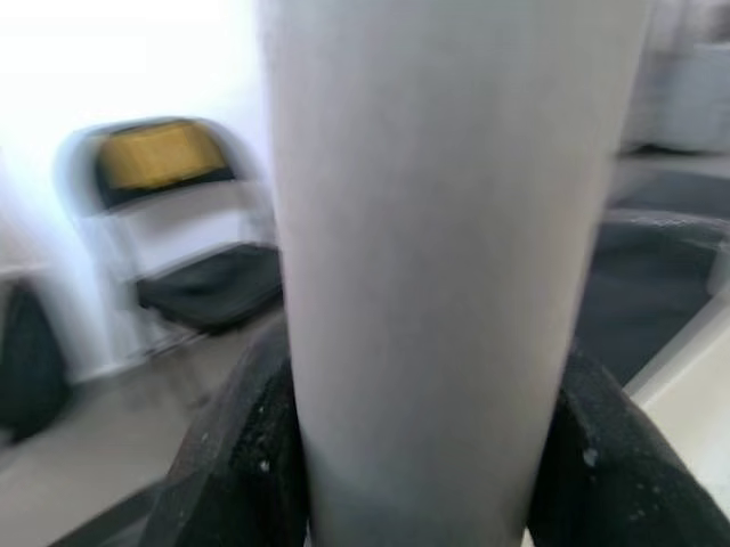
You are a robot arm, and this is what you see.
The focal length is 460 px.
camera depth of the point at (358, 233):
52 mm
camera depth of the leg near (446, 263):
51 mm
camera depth of the point at (546, 425):
61 mm
camera depth of the point at (570, 490):
60 mm
camera depth of the point at (552, 164):
52 mm
camera depth of the point at (562, 269):
54 mm
